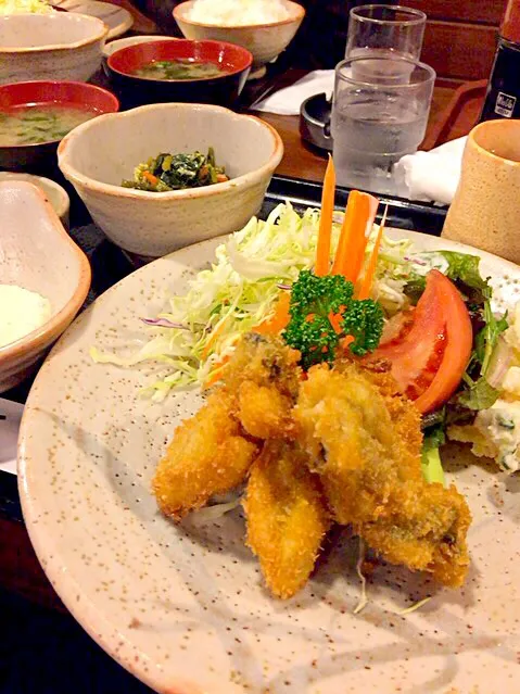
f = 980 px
Operator: Guess how far the tomato wedge near (431, 345) is from the lens.
Options: 77.6cm | 25.4cm | 44.4cm | 14.5cm
Robot: 44.4cm
Operator: How far is the glass of water near (378, 118) away from the carrot stick near (326, 221)?
Options: 34.9cm | 4.4cm | 8.7cm | 17.5cm
Robot: 17.5cm
Operator: How far does the beige ceramic bowl near (175, 207) extend at its longest?
Options: 11.0cm | 19.7cm
Robot: 11.0cm
Operator: how wide the carrot stick near (326, 221) is?
Robot: 0.6cm
